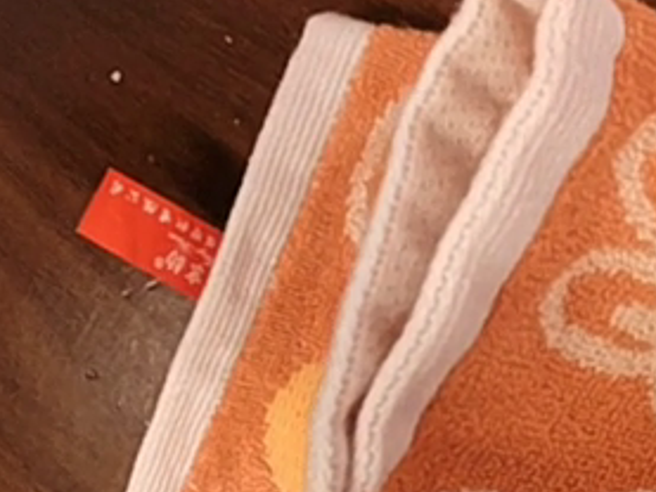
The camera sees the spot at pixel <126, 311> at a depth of 19 centimeters.
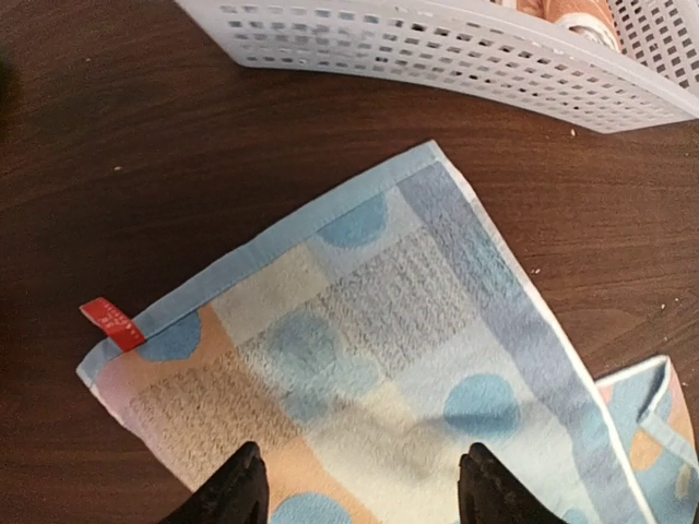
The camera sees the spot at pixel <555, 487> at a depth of 19 centimeters.
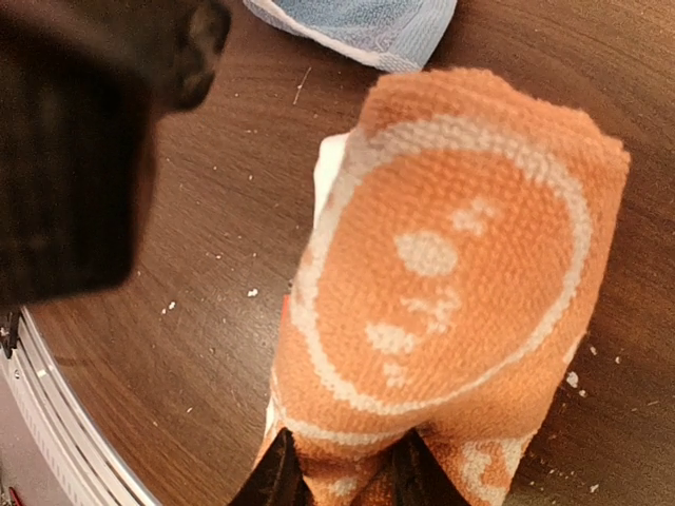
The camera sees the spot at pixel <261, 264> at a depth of 14 centimeters.
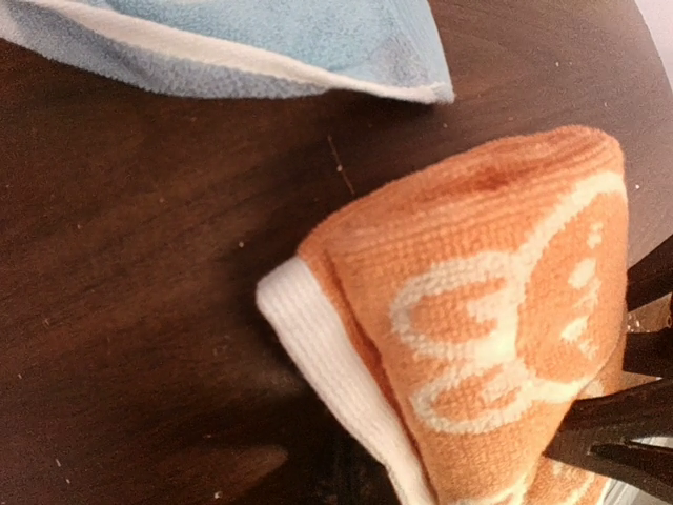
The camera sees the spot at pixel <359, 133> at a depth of 10 centimeters.
